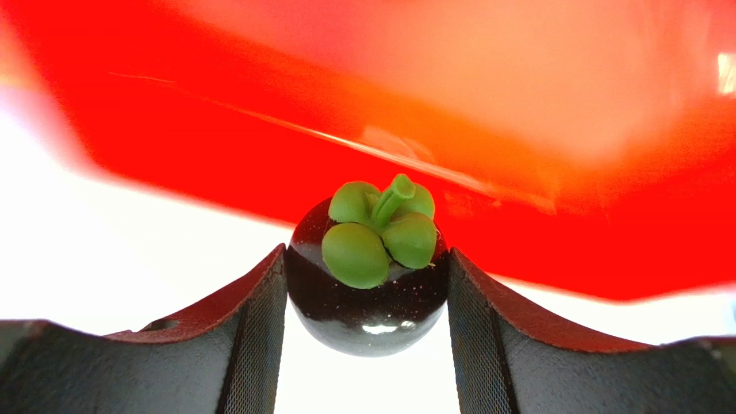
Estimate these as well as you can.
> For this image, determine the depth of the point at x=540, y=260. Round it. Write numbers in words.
thirty-one centimetres
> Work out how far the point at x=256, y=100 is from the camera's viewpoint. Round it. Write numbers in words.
twenty-seven centimetres
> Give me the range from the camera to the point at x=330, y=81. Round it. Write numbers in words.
twenty-five centimetres
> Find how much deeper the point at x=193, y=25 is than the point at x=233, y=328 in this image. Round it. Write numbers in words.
fourteen centimetres
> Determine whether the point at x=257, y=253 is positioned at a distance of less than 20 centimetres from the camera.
no
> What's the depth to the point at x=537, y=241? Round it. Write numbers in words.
thirty-two centimetres
